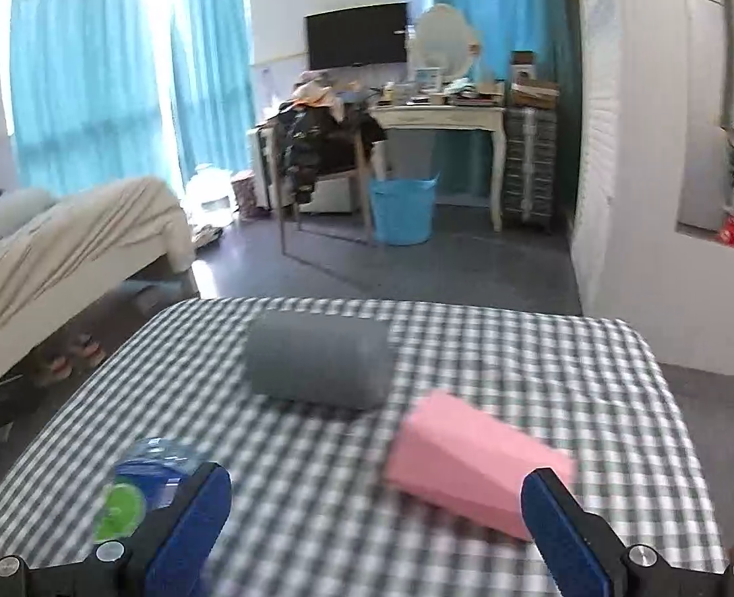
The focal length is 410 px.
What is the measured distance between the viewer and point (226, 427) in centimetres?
30.1

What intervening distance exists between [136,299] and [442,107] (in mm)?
1819

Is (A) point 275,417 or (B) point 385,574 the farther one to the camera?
(A) point 275,417

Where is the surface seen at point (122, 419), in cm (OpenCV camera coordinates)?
(-22.6, 10.3, 31.3)

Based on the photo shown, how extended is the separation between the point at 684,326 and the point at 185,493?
1.37 m

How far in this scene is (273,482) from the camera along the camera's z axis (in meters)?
0.25

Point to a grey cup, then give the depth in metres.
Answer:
[319, 363], 0.282 metres

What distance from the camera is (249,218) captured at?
9.383 ft

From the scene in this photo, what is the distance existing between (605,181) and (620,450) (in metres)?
1.11

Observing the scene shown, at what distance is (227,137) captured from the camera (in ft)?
10.55

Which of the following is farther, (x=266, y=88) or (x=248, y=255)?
(x=266, y=88)

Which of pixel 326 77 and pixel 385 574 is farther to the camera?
pixel 326 77

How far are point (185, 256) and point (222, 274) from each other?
346mm

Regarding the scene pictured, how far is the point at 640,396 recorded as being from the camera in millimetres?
284

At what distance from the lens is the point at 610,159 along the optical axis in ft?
3.29

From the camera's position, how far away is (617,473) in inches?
8.77

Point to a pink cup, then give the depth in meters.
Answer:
(471, 475), 0.189 meters

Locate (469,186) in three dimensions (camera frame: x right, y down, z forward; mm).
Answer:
(665, -751, 2555)

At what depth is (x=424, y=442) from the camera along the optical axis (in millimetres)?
203
